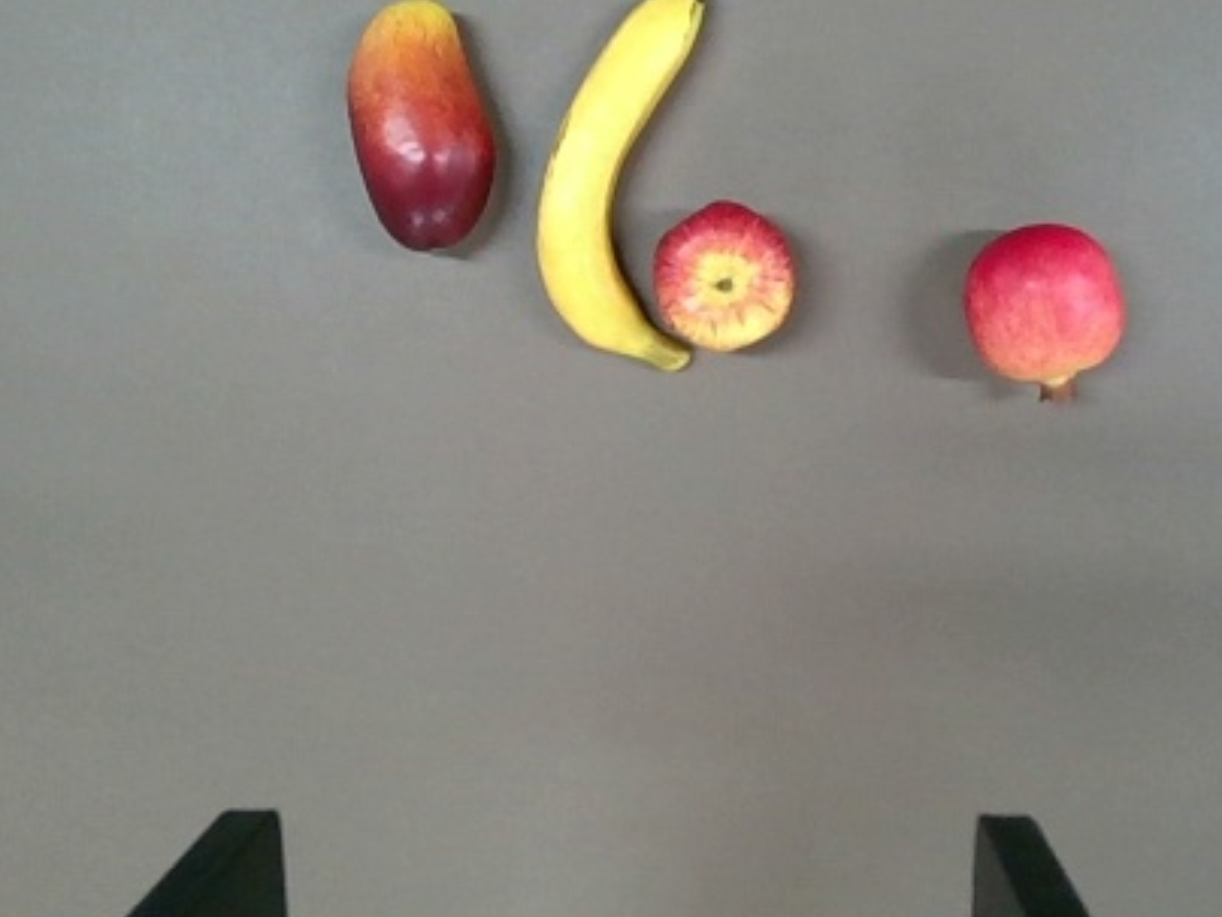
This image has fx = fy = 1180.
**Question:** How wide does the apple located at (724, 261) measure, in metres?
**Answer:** Around 0.07 metres, I'd say.

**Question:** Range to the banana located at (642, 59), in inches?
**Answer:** That's 22 inches.

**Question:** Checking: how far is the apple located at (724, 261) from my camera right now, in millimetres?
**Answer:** 561 millimetres.

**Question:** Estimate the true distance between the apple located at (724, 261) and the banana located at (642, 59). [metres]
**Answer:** Best guess: 0.11 metres.

